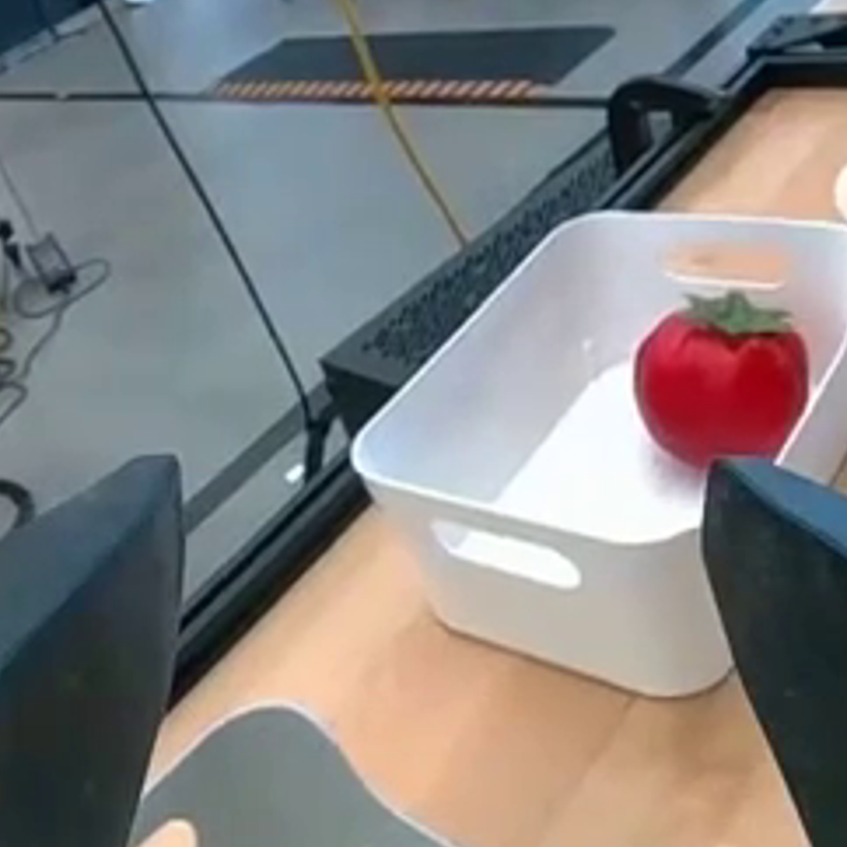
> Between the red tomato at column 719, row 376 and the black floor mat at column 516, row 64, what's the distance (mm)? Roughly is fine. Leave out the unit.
3316
